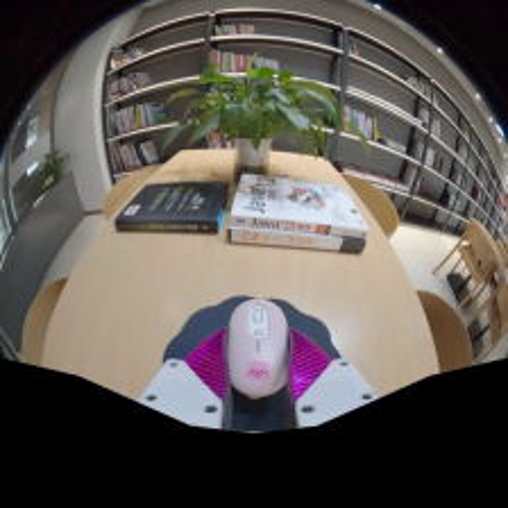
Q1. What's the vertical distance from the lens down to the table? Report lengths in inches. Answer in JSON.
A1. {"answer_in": 9.6}

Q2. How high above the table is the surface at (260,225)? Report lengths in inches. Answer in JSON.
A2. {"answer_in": 1.5}

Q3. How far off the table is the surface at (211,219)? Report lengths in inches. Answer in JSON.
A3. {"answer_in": 1.2}

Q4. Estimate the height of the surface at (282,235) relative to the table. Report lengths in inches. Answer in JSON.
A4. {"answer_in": 1.0}

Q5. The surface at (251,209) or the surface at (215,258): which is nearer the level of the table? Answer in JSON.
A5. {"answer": "surface at (215,258)"}

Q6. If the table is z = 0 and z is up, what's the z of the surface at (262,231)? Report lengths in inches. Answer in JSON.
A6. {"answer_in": 1.2}

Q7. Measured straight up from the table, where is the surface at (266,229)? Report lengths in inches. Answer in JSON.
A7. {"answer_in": 1.3}

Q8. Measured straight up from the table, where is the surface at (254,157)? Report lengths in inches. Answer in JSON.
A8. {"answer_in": 3.4}

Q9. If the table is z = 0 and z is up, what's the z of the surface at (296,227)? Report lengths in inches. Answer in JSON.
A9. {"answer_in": 1.6}

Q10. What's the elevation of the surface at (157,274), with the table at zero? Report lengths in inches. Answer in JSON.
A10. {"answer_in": 0.0}

